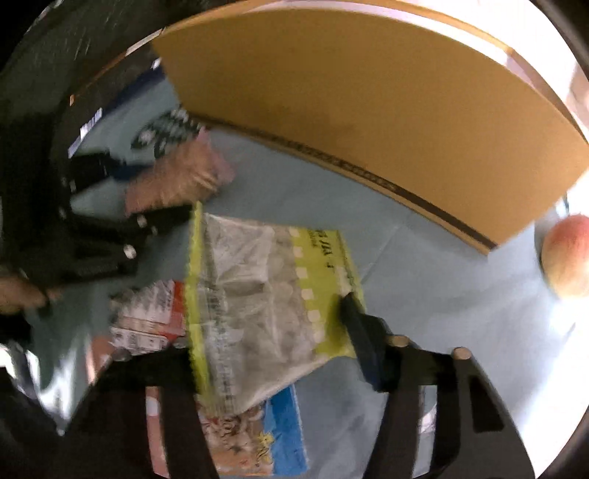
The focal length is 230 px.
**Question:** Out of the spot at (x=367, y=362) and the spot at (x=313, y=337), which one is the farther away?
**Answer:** The spot at (x=313, y=337).

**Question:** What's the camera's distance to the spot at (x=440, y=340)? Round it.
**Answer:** About 4 inches.

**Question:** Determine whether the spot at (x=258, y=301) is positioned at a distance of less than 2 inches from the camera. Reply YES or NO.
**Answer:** NO.

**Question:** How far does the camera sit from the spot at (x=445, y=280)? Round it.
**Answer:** About 5 inches.

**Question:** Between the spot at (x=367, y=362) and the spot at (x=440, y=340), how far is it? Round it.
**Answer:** About 3 inches.

